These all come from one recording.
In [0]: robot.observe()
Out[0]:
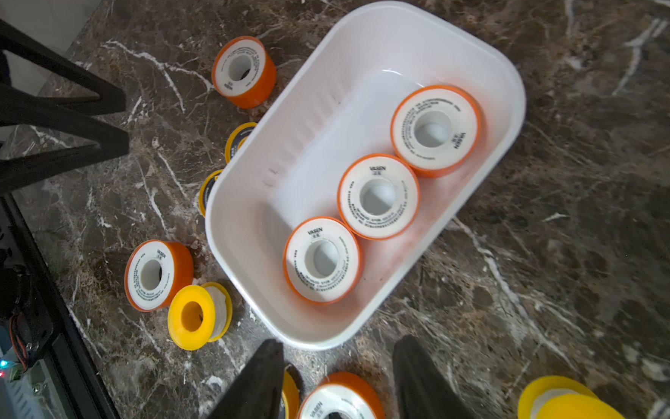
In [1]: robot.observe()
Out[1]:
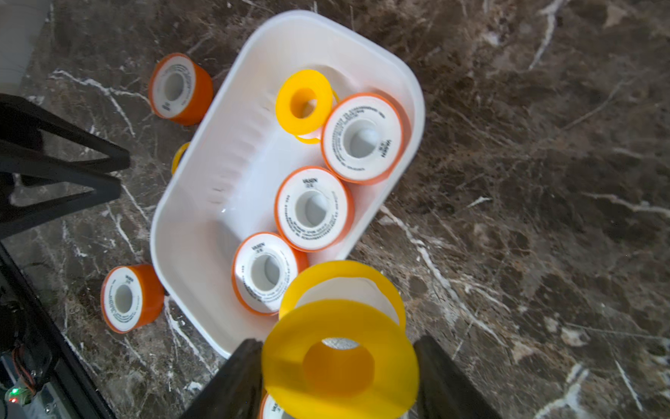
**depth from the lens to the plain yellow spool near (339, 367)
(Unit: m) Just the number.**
0.103

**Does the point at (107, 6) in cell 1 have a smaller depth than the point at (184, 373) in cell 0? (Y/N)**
N

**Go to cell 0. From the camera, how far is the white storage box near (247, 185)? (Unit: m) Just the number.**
0.244

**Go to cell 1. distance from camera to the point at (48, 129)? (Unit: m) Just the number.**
0.205

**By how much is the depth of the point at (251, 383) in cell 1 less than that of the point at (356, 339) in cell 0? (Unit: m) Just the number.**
0.147

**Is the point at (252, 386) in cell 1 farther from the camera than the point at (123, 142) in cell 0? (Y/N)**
N

